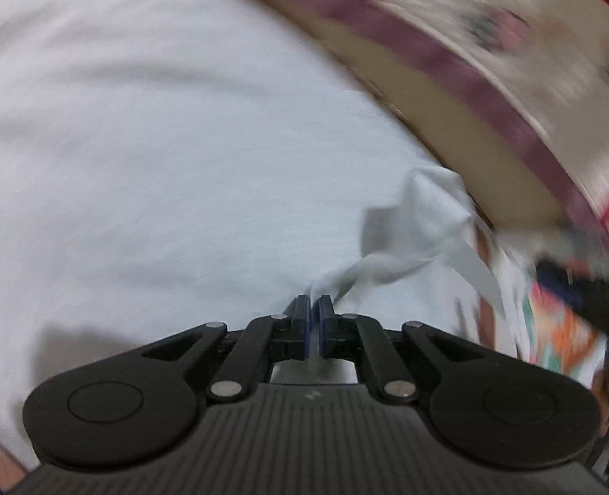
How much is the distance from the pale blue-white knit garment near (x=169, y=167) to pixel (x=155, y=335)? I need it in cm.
About 9.9 centimetres.
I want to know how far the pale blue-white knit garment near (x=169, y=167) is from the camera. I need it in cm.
The depth is 16.3 centimetres.
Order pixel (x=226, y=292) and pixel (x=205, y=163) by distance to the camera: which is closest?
Looks like pixel (x=226, y=292).
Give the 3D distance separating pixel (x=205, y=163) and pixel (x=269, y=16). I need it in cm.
Looks like 25.2 centimetres.
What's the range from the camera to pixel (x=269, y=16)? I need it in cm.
Estimated at 28.4 centimetres.
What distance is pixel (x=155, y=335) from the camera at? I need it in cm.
Close to 12.0 centimetres.
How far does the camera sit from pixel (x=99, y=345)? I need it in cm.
It's roughly 10.3 centimetres from the lens.
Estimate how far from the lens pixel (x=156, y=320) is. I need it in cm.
Estimated at 12.3 centimetres.
